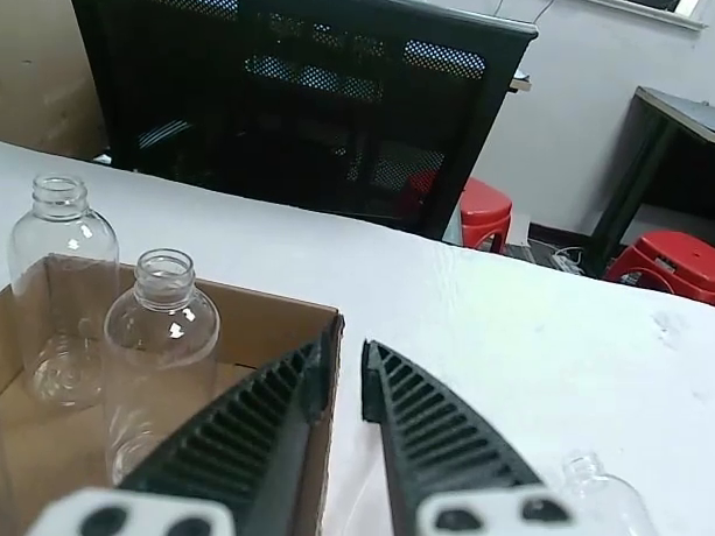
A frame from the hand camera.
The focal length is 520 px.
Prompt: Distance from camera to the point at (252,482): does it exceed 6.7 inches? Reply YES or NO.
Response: NO

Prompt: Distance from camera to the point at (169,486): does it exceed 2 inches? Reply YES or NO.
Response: YES

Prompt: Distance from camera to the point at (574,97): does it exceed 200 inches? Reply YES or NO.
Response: NO

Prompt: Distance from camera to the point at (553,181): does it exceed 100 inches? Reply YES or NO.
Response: NO

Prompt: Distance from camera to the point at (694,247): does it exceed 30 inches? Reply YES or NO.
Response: YES

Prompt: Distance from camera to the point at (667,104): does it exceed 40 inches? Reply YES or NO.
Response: YES

